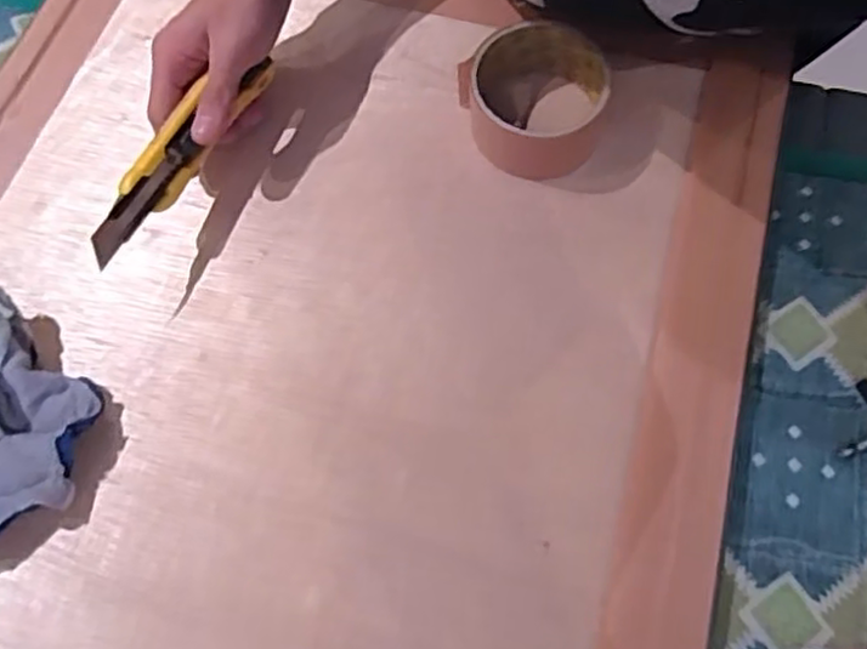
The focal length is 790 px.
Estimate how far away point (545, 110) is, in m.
0.460
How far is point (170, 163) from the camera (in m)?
0.446
